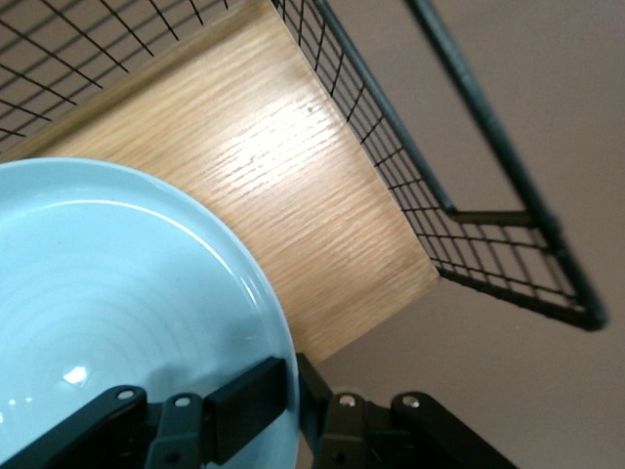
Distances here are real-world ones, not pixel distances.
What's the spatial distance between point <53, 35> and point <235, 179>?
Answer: 271 mm.
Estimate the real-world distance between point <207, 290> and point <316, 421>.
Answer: 68 mm.
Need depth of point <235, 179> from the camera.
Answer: 165 mm.
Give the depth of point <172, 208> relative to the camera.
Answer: 149 mm.
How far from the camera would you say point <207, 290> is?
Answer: 151 mm.
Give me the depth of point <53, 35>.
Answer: 309 mm.
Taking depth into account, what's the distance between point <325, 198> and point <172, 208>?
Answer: 64 mm.
